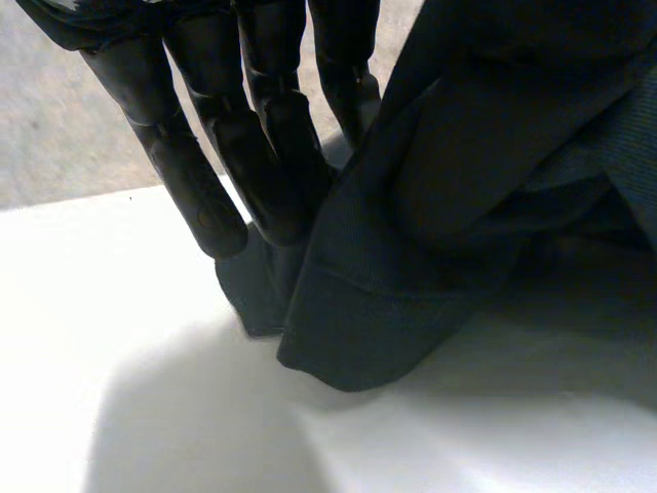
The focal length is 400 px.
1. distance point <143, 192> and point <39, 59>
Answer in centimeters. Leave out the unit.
19.5
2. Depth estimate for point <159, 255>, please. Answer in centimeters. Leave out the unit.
27.9
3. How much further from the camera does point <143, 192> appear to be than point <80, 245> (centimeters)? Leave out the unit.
20.2
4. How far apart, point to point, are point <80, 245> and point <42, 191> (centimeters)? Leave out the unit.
28.1
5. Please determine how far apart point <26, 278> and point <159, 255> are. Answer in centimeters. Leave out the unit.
8.4
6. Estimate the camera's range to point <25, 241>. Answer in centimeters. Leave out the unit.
34.8
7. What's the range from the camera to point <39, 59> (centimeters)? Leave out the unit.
48.5
